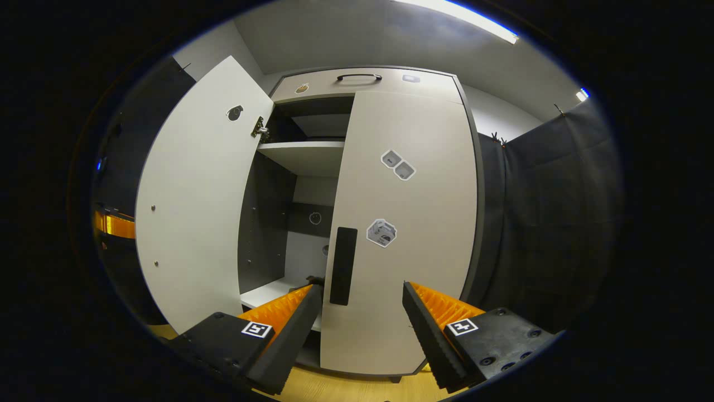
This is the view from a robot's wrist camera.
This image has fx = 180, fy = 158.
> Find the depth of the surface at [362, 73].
35.3 cm.
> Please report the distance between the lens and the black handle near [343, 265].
26.7 cm.
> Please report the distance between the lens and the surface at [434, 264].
25.6 cm.
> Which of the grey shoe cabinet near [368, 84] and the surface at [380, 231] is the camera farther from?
The grey shoe cabinet near [368, 84].
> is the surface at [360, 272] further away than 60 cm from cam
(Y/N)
N.
